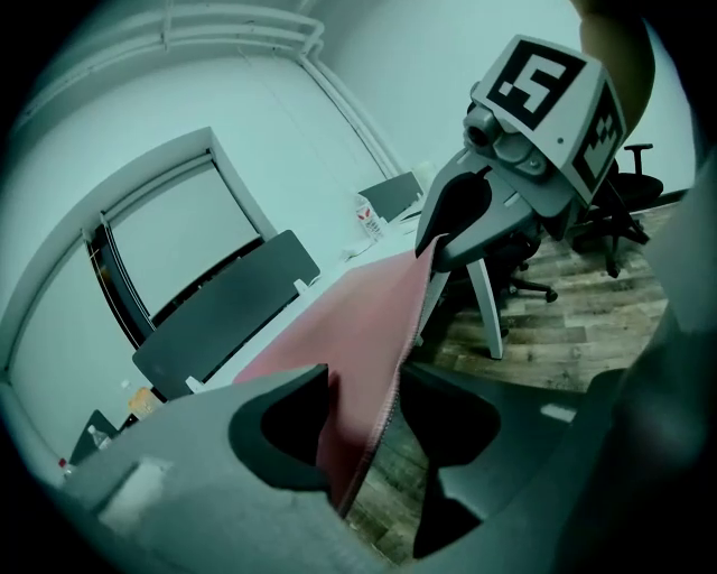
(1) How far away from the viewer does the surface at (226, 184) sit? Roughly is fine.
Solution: 70 centimeters
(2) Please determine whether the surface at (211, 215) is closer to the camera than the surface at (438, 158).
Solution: yes
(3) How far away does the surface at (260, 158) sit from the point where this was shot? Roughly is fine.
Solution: 65 centimeters
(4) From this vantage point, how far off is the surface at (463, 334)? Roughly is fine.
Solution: 89 centimeters
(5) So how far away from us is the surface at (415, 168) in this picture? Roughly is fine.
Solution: 58 centimeters
